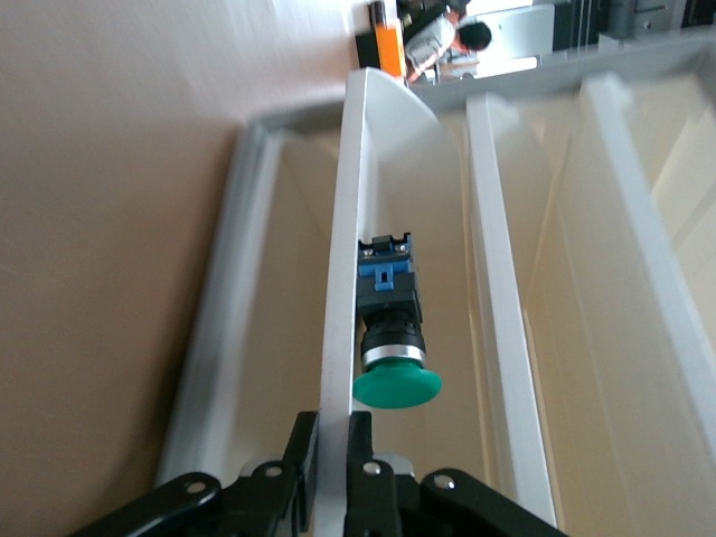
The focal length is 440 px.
Query: How far away does the spot at pixel [492, 386] sit from the point where this was shot?
Result: The spot at pixel [492, 386] sits about 17.8 cm away.
Query: What is the depth value of the spot at pixel [457, 141]?
Result: Estimated at 27.5 cm.
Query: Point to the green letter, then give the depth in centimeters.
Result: I don't see a green letter.
Query: Distance of the button from the lens?
Result: The camera is 17.9 cm from the button.
